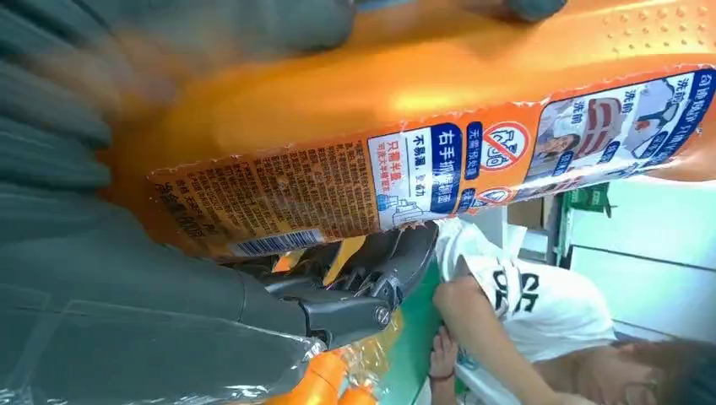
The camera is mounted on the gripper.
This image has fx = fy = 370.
How far is pixel <358, 87> from where the picture was taken in millimetres? Digits only.
96
How far does pixel <540, 75> lie from the point of view of this shot in millimetres? Digits only.
97
distance from camera to pixel <452, 58> in millimetres? Digits only.
97
